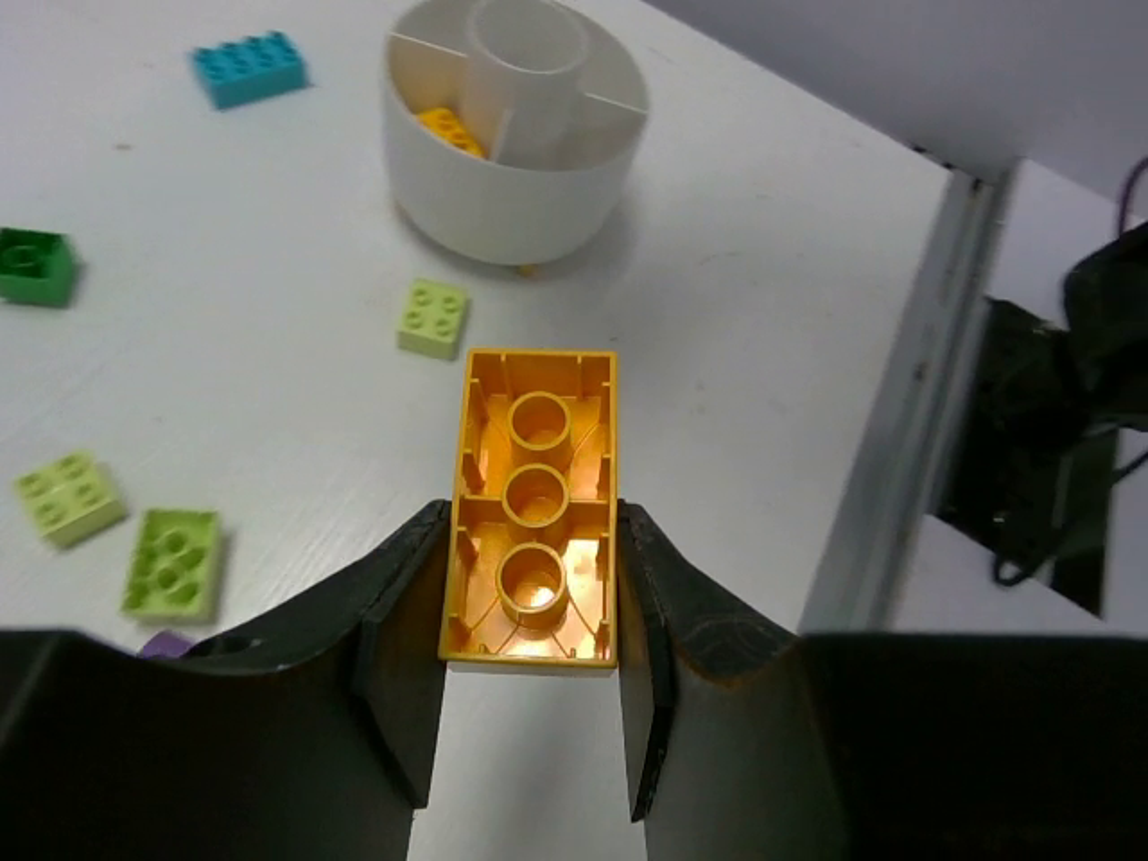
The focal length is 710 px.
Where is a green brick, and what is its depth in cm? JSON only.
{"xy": [69, 497], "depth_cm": 31.1}
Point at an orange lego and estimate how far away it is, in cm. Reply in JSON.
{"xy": [531, 600], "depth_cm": 13.7}
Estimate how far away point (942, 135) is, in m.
0.626
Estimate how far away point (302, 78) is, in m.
0.465
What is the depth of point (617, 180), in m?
0.397
